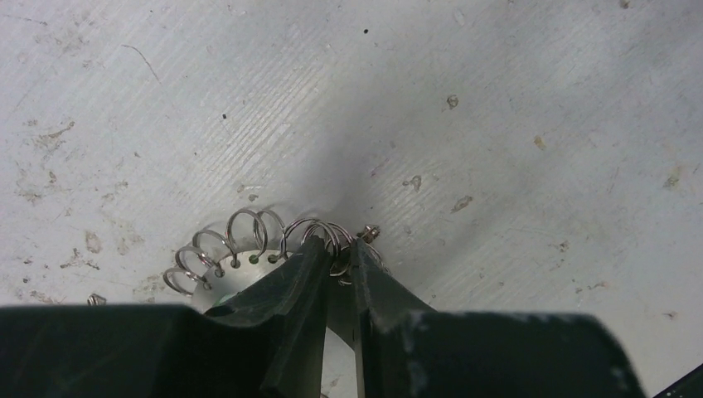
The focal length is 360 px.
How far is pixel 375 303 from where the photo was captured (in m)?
0.080

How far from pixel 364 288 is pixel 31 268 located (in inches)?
6.55

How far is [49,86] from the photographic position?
0.143 meters

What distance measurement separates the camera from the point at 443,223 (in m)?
0.163

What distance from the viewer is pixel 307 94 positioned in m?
0.147

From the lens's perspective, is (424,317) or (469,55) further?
(469,55)

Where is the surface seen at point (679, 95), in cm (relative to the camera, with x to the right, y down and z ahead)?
(14.1, -4.6, 15.1)

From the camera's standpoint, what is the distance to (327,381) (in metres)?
0.182

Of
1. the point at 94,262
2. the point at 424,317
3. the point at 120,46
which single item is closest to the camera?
the point at 424,317

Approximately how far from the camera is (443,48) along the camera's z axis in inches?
5.67

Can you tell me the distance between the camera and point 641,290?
175 millimetres

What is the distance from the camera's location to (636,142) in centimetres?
15.6

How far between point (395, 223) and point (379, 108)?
0.051 m

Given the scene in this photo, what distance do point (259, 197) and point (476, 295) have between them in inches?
4.41

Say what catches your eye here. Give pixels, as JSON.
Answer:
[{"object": "keyring", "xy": [238, 260]}]

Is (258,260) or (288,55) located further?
(258,260)

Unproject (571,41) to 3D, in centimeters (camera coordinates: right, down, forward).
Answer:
(9.1, -6.6, 14.5)

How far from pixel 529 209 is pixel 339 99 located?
0.322 feet
